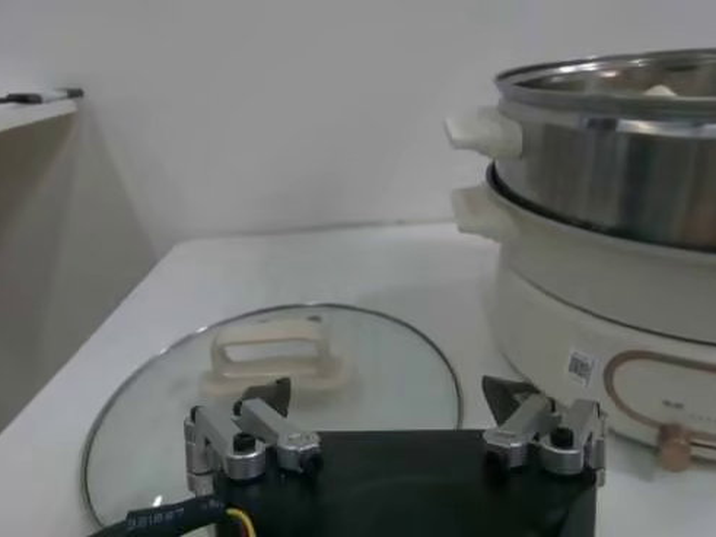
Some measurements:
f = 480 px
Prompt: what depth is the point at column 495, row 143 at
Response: ~0.314 m

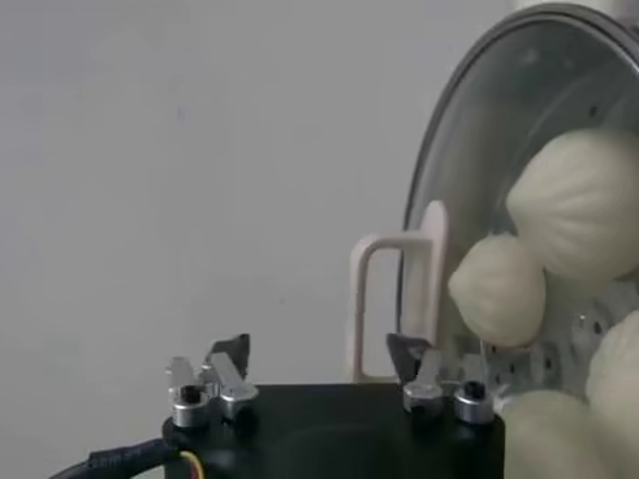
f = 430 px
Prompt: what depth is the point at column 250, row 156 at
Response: ~0.531 m

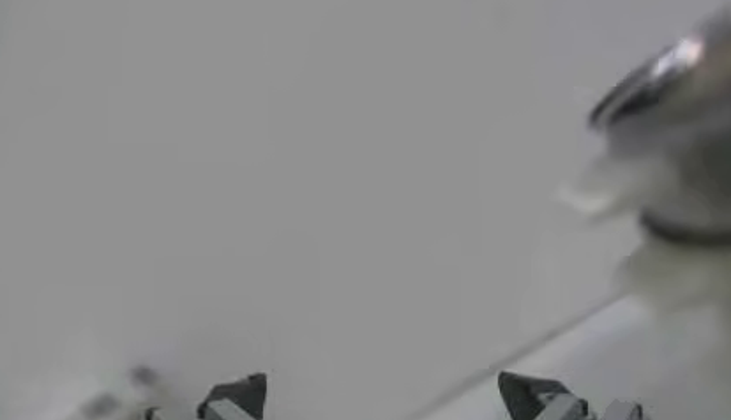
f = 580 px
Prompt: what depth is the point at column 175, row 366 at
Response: ~0.672 m

